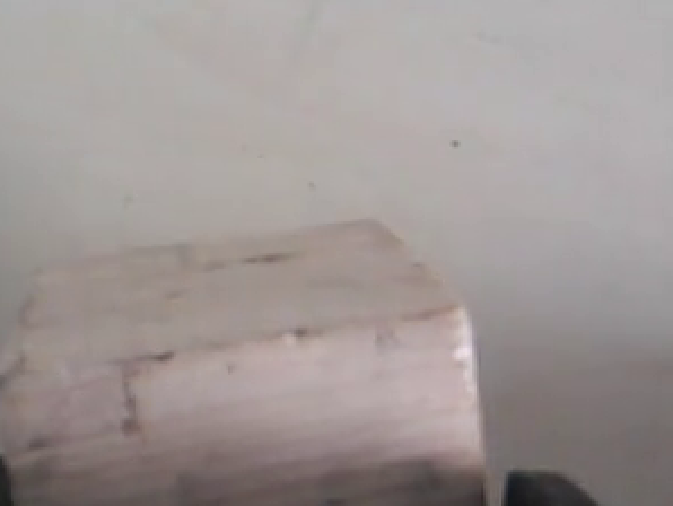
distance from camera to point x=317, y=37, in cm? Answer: About 20.1 cm
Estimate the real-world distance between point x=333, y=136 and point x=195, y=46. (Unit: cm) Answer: About 3.0 cm
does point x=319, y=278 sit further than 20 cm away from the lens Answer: No
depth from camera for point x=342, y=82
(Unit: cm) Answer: About 20.3 cm
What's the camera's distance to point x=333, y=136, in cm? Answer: About 20.5 cm
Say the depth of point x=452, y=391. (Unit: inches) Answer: About 4.3 in
